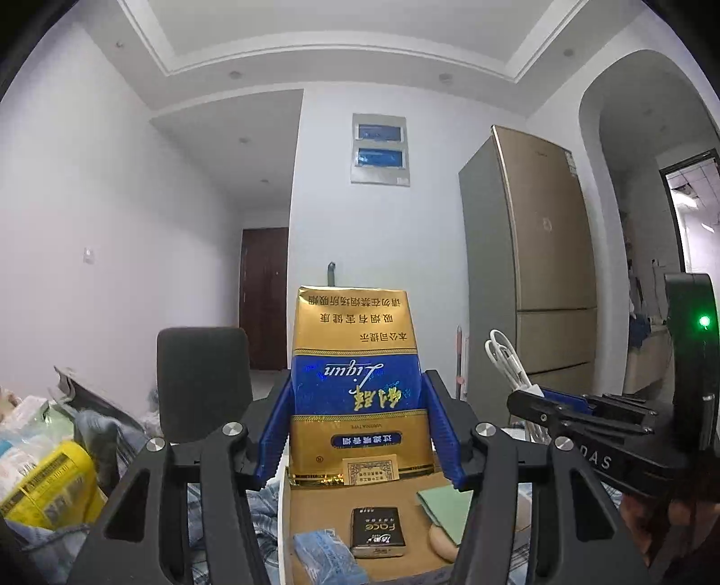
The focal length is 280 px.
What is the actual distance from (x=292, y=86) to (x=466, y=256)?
1581 millimetres

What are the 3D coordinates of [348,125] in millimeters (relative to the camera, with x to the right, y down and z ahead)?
(-64, -1056, 1397)

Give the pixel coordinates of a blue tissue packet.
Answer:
(324, 557)

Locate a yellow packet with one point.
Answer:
(50, 486)

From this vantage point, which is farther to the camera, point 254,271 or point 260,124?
point 254,271

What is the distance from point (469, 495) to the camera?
0.782 feet

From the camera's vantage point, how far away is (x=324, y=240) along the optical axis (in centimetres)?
138.1

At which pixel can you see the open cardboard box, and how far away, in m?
(315,504), 0.259 m

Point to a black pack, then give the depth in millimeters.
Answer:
(377, 533), 193 millimeters

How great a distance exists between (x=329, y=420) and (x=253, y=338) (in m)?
4.166

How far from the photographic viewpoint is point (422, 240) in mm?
1414

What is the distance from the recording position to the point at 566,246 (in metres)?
0.933

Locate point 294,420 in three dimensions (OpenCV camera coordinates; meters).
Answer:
(-0.024, 0.043, 0.094)

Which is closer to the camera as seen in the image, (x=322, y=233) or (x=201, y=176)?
(x=322, y=233)

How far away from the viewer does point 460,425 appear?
7.9 cm

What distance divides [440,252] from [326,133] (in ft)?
3.121

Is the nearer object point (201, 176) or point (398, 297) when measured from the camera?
point (398, 297)

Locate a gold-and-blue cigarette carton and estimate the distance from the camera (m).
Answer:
(356, 383), 0.103 m

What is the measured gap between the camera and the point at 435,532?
0.191m

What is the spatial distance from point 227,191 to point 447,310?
3143 mm

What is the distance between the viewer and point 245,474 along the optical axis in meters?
0.061

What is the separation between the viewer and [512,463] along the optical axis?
2.27 inches
